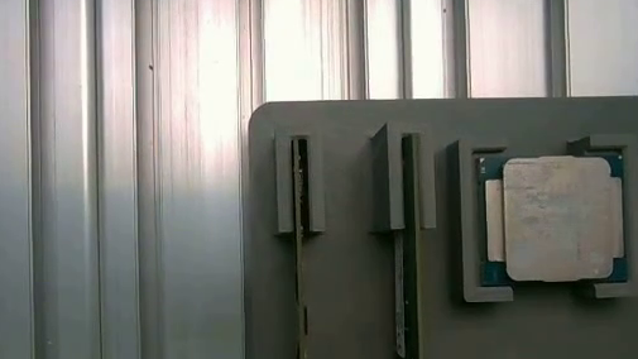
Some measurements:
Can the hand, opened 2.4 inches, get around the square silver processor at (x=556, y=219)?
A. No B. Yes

B

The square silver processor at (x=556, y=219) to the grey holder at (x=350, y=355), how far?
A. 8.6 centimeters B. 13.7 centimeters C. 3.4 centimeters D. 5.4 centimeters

A

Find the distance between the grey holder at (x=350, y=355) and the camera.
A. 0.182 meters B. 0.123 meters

A

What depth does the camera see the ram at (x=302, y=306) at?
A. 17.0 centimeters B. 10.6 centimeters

A

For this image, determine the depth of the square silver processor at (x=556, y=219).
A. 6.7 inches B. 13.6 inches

A

